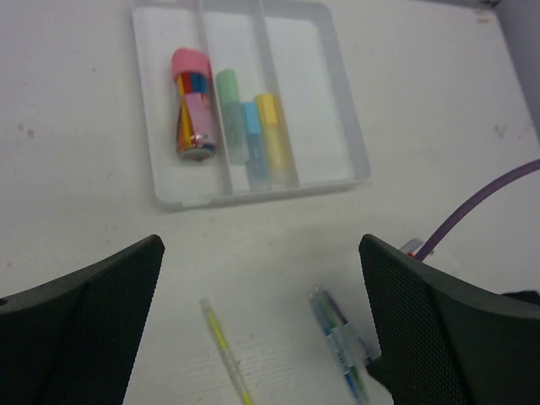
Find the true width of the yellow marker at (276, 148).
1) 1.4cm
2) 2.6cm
2

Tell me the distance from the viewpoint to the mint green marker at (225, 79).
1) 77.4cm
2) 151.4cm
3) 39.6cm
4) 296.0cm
3

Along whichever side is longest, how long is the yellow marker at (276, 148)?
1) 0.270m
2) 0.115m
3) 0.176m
2

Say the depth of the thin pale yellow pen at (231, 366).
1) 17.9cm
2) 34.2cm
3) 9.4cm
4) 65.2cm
2

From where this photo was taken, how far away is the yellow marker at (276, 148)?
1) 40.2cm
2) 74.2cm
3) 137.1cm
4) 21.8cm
1

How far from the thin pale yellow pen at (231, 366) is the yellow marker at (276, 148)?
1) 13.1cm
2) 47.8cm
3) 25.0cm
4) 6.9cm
3

